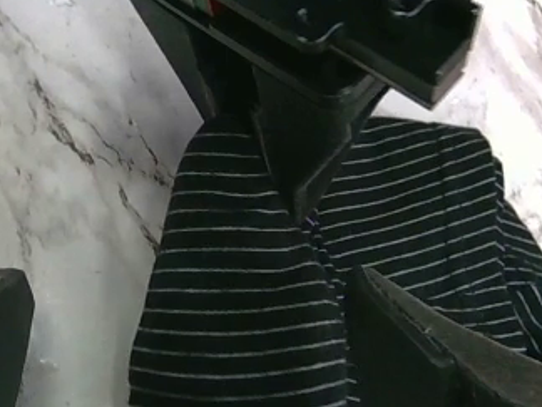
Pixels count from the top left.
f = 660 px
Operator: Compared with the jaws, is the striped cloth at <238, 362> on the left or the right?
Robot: right
